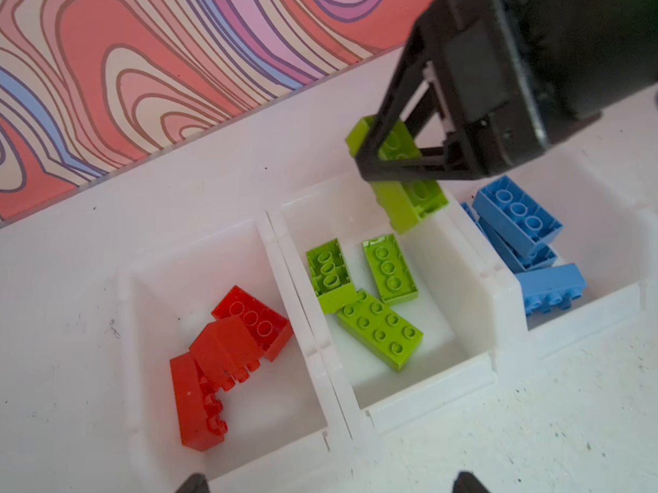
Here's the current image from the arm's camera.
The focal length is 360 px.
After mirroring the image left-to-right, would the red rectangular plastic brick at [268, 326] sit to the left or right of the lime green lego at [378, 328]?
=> right
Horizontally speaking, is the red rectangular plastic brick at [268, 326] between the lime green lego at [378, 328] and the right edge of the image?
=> no
